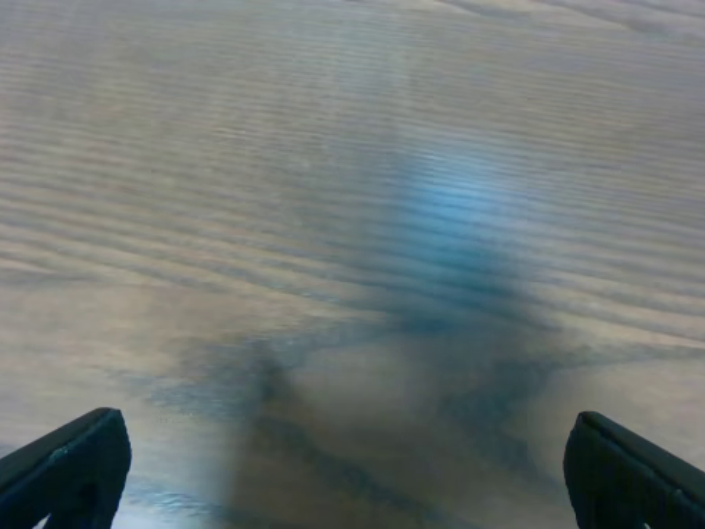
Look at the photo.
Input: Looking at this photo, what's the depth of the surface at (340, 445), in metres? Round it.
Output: approx. 0.16m
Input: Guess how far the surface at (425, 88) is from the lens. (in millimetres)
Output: approx. 236mm
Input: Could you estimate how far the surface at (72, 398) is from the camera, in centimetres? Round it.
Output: approx. 17cm
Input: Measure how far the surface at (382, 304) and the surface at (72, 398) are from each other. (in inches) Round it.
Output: approx. 5in
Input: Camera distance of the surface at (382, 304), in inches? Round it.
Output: approx. 7in
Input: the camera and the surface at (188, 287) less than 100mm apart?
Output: no
